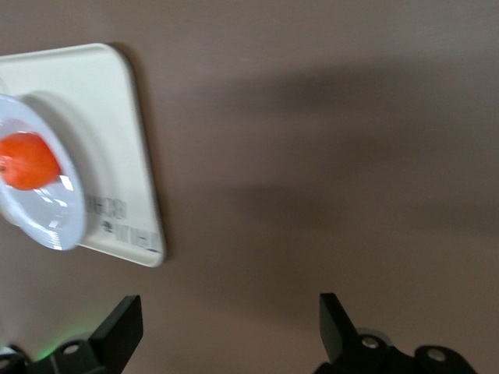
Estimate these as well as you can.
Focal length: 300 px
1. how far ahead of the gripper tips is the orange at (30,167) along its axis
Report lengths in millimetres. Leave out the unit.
212
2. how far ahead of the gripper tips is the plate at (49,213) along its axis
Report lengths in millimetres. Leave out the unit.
320
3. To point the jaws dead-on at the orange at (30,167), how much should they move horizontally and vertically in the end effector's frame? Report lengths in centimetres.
25.8 left and 6.2 up
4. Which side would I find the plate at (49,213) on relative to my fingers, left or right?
left
